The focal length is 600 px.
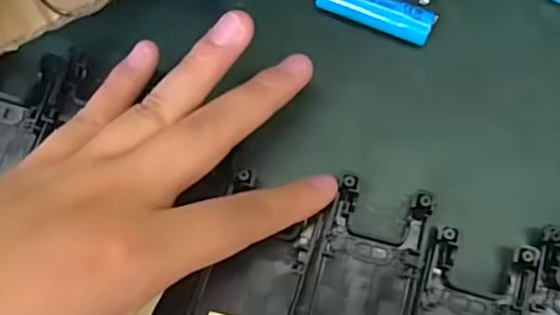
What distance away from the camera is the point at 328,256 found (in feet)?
0.76

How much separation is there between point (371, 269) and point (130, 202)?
0.10 metres

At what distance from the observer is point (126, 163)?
19.3 centimetres

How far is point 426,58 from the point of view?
247 mm

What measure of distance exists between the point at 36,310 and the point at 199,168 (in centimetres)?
6.3

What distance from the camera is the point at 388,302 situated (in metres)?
0.23

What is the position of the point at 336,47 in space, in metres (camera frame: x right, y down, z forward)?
(0.025, -0.047, 0.253)

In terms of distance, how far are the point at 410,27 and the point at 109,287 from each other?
15.0cm

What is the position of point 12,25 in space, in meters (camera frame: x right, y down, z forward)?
(-0.100, -0.050, 0.230)

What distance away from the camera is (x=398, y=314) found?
22.7 cm

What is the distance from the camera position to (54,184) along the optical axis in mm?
187

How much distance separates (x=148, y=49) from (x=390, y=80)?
9.8 centimetres

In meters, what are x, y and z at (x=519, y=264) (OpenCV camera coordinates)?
(0.090, 0.040, 0.219)

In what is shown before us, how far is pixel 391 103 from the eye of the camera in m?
0.24

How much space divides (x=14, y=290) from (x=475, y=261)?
0.16 meters

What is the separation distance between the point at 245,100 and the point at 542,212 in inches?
4.85

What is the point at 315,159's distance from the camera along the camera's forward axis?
24.1 cm

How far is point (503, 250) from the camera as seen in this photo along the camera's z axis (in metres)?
0.23
